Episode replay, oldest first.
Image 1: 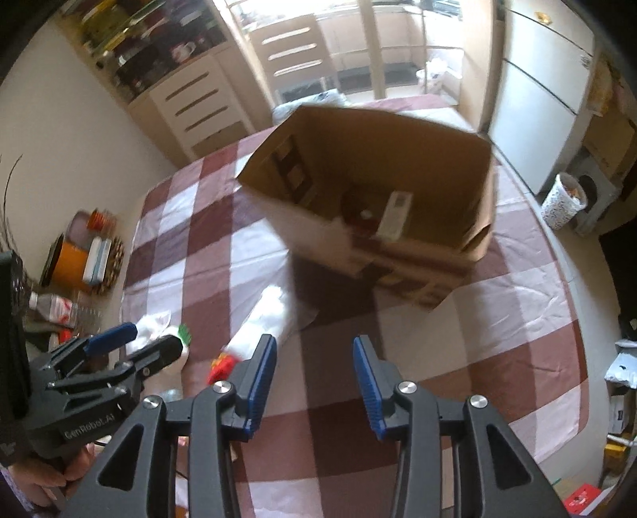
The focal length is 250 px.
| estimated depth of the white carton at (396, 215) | 29.3 centimetres |
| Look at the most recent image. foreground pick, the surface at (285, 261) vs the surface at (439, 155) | the surface at (439, 155) |
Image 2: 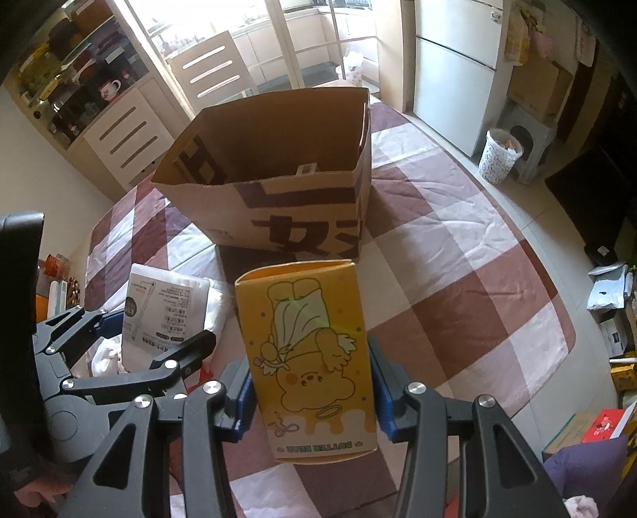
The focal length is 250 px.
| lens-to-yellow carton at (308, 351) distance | 8.7 centimetres |
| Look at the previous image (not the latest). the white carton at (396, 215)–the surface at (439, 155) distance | 9.8 centimetres |
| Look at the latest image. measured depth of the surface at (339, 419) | 8.5 centimetres |
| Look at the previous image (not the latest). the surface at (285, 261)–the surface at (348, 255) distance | 15.0 centimetres |
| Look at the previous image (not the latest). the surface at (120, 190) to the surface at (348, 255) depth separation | 54.1 centimetres |
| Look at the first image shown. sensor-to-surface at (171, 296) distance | 38.9 centimetres |
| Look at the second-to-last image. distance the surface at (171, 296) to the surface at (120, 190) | 80.4 centimetres |
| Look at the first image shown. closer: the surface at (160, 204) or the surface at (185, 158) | the surface at (160, 204) |
